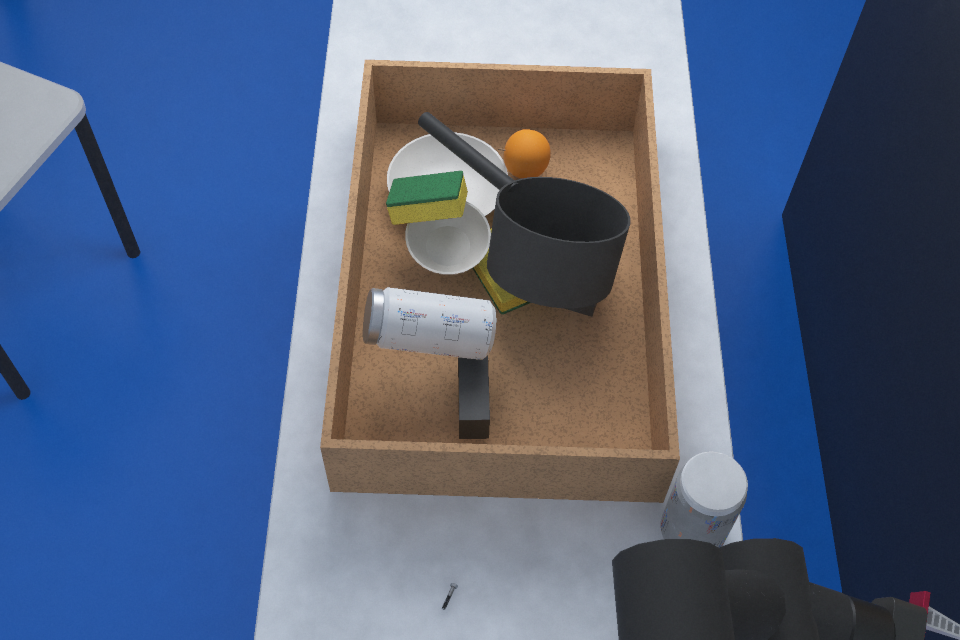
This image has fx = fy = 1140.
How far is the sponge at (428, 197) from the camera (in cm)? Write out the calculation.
True span ~ 10.5 cm
Endpoints: (386, 203), (467, 193)
Apparent span = sqrt((467 - 386)**2 + (203 - 193)**2) = 82 px
Distance from the camera = focal length * true span / apparent span = 1140 * 10.5 / 82 = 146.0 cm
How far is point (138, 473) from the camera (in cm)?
215.5
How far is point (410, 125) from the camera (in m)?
1.676
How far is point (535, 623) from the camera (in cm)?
128.1
